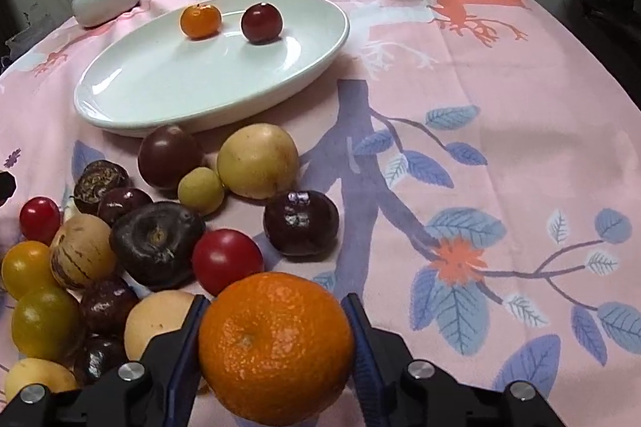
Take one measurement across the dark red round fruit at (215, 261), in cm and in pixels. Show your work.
Physical size ≈ 3.0 cm
Opposite edges: (194, 273), (253, 241)
Size in pixels = √((253 - 194)² + (273 - 241)²) = 67 px
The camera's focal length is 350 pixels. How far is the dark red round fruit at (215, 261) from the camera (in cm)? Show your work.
Depth = focal length × physical size / size in pixels = 350 × 3.0 / 67 = 15.7 cm
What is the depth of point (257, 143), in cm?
18.6
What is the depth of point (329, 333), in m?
0.089
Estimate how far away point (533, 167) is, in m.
0.173
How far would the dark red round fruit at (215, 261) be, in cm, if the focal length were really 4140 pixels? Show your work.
Depth = focal length × physical size / size in pixels = 4140 × 3.0 / 67 = 185.4 cm
